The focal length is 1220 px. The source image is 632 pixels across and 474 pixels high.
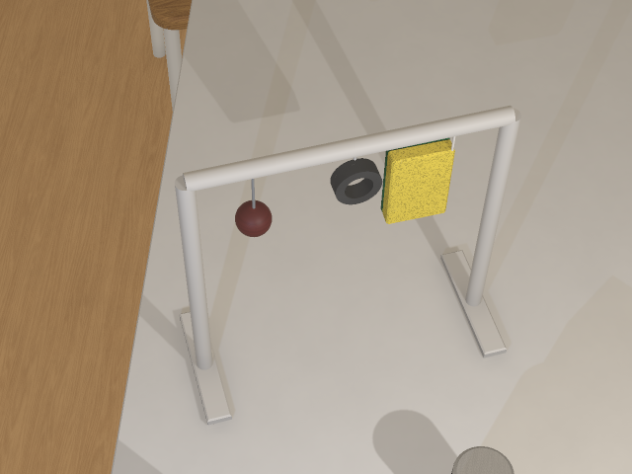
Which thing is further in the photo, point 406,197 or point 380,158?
point 380,158

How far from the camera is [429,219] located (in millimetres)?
1663

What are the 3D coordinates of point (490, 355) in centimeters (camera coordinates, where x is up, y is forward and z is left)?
(-14.7, 152.7, -21.7)

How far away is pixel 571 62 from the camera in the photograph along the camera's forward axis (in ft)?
6.067

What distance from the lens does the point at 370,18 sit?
190.2 centimetres

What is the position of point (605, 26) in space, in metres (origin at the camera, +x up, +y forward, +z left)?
(0.326, 1.899, -0.449)

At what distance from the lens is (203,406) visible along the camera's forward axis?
147.2 centimetres

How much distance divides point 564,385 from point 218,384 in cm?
42.5

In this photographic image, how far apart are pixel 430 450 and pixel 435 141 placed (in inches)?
14.95

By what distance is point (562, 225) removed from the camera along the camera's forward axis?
1.660 metres

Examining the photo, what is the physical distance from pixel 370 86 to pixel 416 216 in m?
0.471

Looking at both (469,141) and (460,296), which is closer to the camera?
(460,296)

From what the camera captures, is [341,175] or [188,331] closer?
[341,175]

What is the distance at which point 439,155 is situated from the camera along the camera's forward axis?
4.302ft

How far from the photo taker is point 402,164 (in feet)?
4.286

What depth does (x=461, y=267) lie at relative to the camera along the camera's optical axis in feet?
5.252

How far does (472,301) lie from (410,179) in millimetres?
285
